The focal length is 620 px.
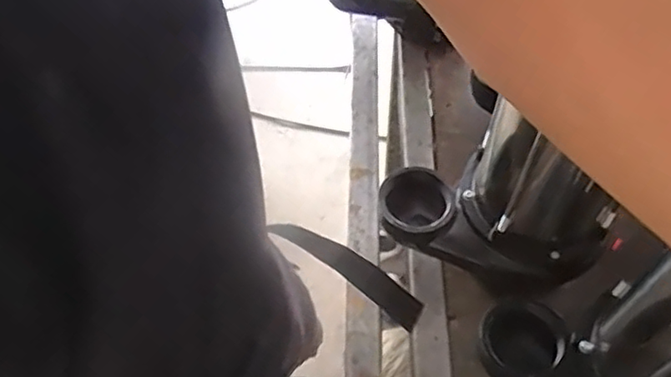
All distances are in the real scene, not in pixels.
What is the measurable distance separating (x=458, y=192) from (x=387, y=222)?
8.3 centimetres

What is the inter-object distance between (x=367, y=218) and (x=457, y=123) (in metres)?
0.20

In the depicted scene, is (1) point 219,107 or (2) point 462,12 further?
(1) point 219,107

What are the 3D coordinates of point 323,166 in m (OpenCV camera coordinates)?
(-0.034, -0.063, 1.750)

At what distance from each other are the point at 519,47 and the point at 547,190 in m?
0.33

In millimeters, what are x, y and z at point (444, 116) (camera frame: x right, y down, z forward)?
(146, -97, 825)

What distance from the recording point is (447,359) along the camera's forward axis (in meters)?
0.61

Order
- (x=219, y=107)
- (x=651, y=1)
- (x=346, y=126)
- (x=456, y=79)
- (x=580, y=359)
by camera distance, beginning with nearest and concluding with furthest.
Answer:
(x=651, y=1) < (x=219, y=107) < (x=580, y=359) < (x=456, y=79) < (x=346, y=126)

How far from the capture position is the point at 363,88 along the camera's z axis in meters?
0.83

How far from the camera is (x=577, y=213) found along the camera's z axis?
56.5 centimetres

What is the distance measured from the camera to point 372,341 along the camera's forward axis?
0.63m

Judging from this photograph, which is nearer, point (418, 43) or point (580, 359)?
point (580, 359)

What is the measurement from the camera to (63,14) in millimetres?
254

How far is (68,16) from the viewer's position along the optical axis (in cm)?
25.5

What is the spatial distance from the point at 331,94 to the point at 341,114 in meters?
0.06

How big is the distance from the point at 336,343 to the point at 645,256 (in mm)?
943

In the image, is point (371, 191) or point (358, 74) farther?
point (358, 74)

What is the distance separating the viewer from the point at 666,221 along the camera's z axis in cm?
22.8

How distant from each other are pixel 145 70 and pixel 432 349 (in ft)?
1.49

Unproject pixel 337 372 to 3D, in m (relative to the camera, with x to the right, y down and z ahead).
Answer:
(0.005, 0.429, 1.438)

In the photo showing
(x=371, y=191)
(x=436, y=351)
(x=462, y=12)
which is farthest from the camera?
(x=371, y=191)

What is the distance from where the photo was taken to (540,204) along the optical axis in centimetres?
56.2

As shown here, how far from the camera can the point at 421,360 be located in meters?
0.62
